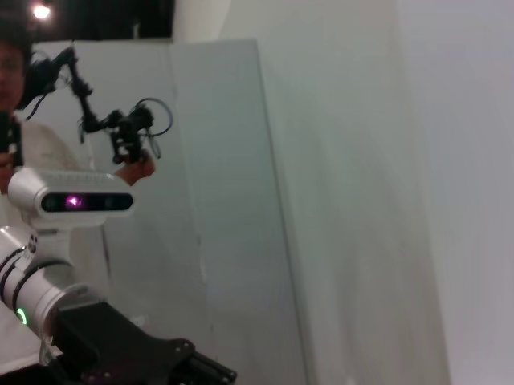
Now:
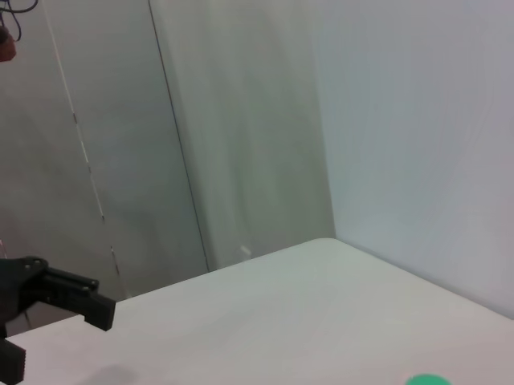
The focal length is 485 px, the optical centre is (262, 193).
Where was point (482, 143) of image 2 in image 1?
out of view
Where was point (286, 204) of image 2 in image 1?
[396, 342]
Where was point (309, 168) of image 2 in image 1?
[422, 309]
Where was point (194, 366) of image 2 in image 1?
out of view
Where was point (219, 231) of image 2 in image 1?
[324, 358]
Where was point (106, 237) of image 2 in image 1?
[214, 350]
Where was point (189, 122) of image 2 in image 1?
[302, 246]
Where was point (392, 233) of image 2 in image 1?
out of view
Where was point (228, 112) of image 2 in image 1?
[341, 243]
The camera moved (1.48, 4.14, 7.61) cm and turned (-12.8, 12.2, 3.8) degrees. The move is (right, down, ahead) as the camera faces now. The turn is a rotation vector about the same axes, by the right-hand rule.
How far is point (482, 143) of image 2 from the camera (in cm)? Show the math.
Match in image 1: out of view, so can't triangulate
Depth by eye ≈ 48.5 cm
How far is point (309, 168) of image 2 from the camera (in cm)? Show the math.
Match in image 1: (422, 309)
Lens distortion: small
Without the rotation = (422, 309) rotated by (12.8, -12.2, -3.8) degrees = (314, 189)
Disparity in y = 189 − 168 = 21 px
Pixels from centre = 189 − 193 = -4 px
Depth = (focal length × move down − pixels from centre × move ahead) / disparity = (485 × 4.14 − (-4) × 7.61) / 21 = (2007.9 − (-30.44)) / 21 = 2038.34 / 21 = 97.1 cm
